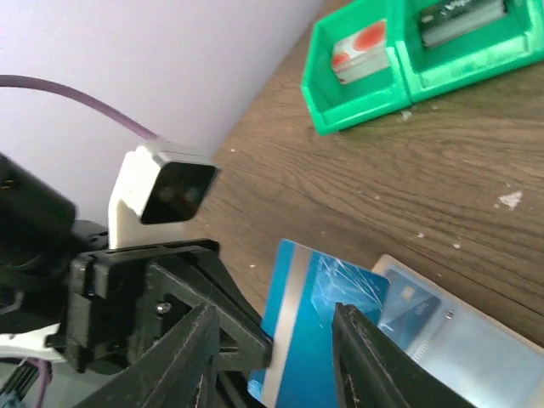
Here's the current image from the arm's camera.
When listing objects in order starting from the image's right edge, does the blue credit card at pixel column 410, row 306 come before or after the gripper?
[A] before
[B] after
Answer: [A] before
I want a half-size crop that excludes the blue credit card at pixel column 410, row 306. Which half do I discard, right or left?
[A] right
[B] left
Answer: [A] right
